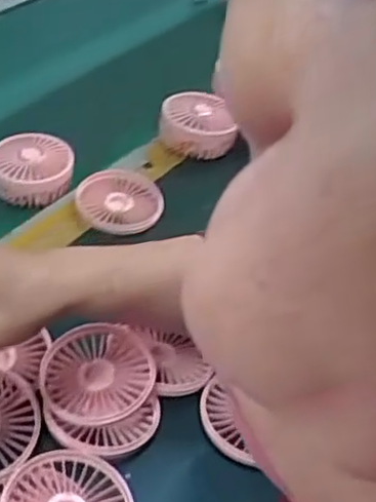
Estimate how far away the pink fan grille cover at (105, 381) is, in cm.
53.2
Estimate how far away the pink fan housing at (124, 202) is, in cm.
70.7
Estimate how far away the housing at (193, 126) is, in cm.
78.3
